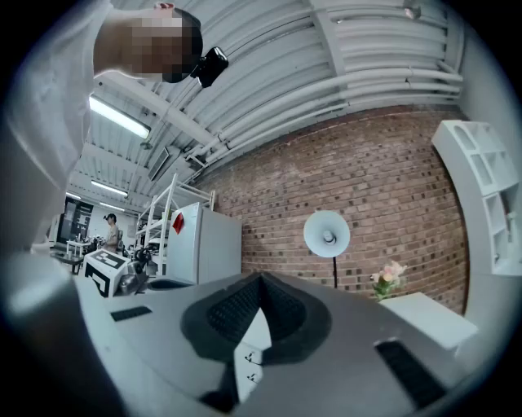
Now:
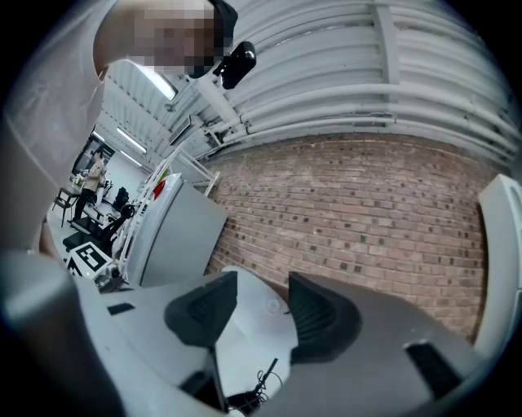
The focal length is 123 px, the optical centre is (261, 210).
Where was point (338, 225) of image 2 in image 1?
[331, 199]
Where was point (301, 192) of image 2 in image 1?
[294, 185]
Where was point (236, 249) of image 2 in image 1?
[260, 247]
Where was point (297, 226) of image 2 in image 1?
[301, 211]
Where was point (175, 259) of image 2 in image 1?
[218, 274]
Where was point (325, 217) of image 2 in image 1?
[319, 197]
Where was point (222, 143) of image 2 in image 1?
[205, 164]
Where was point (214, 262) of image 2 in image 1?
[245, 265]
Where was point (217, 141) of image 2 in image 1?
[200, 163]
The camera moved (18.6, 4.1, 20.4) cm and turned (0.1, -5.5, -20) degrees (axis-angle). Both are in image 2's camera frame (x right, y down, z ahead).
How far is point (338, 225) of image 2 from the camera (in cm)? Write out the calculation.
Same point in image 1: (331, 199)
Lens distortion: too large to triangulate
Depth by eye: about 69.2 cm
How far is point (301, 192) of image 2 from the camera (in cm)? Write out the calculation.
Same point in image 1: (294, 185)
Lens distortion: small
Without the rotation = (294, 185) rotated by (-0.1, 5.5, 20) degrees = (314, 200)
Parallax in x = 314 - 301 = 13 px
Pixels from centre = 314 - 261 = 53 px
Depth = (focal length * move right - pixels from centre * move ahead) / parallax = (123 * 18.6 - 53 * 20.4) / 13 = (2287.8 - 1081.2) / 13 = 1206.6 / 13 = 92.8 cm
